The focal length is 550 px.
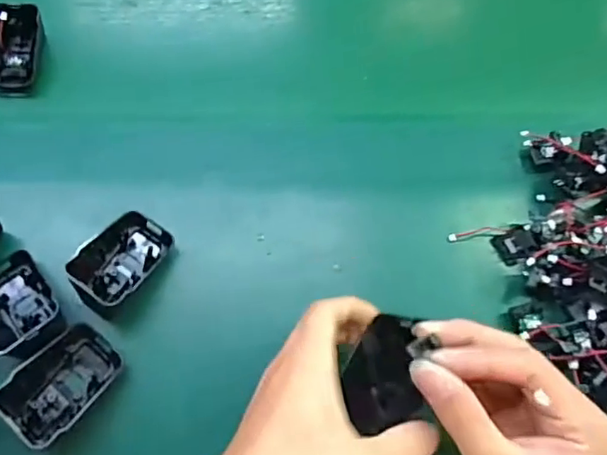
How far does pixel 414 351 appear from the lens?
0.974 feet

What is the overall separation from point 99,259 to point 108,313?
0.037 m

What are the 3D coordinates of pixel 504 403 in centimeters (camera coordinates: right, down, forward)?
(10.4, 9.0, 32.6)

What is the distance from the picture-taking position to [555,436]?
0.966 ft

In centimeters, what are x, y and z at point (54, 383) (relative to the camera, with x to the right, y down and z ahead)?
(-15.7, 9.6, 34.2)

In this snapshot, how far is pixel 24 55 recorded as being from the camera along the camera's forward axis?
413 millimetres

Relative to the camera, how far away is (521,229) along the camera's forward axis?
401 mm

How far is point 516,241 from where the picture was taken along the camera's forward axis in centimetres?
40.4

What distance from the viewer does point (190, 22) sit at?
0.468 metres

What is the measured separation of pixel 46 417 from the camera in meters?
0.328

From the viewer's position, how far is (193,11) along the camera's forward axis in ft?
1.523

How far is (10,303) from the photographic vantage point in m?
0.357

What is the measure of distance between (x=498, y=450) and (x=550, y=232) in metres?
0.172

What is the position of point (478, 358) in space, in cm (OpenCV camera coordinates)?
(8.4, 6.2, 29.6)

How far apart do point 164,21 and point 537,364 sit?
38.3cm
